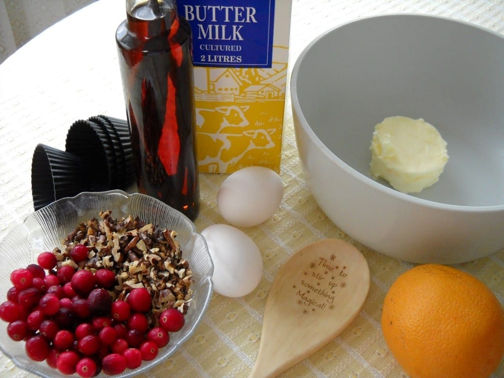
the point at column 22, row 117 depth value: 28.2 inches
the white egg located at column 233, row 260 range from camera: 23.0 inches
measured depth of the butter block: 26.1 inches
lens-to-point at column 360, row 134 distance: 28.2 inches
